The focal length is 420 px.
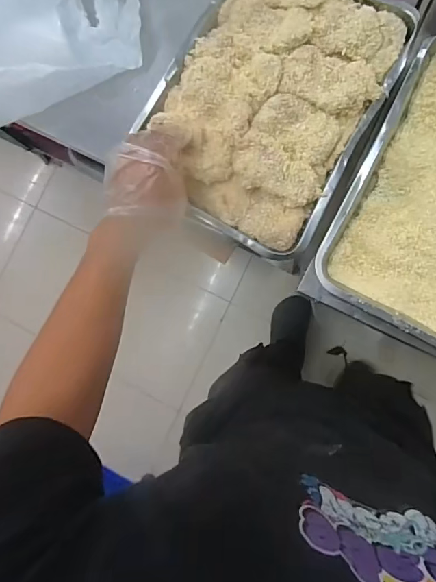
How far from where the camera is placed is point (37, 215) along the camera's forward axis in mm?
1575

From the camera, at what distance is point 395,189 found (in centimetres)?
53.7

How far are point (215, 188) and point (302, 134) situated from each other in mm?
134

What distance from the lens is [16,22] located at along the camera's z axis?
624 mm

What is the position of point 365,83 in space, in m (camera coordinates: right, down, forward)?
(0.188, -0.263, 0.486)

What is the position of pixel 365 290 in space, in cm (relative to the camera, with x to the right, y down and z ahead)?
(19.4, -0.5, 53.3)

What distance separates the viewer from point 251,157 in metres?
0.51

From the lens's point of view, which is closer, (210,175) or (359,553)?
(359,553)

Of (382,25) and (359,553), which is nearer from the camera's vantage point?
(359,553)

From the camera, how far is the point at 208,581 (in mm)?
343

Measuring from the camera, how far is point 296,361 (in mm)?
1313

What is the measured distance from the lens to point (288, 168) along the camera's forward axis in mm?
520

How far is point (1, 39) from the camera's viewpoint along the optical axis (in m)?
0.62

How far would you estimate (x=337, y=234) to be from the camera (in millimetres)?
539

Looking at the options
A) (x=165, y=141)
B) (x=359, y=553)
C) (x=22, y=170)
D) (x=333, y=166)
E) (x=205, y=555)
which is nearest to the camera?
(x=359, y=553)

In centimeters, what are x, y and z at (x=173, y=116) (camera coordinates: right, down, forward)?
(-5.7, -23.2, 52.9)

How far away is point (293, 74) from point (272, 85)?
33 mm

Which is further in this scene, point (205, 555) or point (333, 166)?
point (333, 166)

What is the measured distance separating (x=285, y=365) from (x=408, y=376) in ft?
1.19

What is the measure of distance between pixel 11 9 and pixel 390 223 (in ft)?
2.12

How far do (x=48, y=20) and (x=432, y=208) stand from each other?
0.64m

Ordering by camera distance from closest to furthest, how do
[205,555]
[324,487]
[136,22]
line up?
1. [324,487]
2. [205,555]
3. [136,22]

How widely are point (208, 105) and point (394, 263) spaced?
317mm
